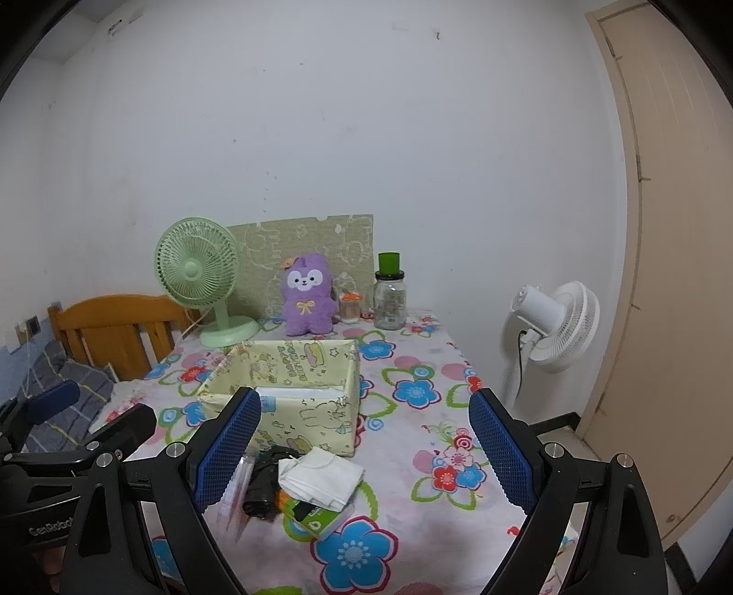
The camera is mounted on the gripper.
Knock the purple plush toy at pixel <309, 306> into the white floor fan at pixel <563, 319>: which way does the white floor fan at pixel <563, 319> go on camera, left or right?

right

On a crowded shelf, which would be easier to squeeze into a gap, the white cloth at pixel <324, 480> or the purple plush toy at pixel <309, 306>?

the white cloth

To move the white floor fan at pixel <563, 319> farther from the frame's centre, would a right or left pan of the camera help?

left

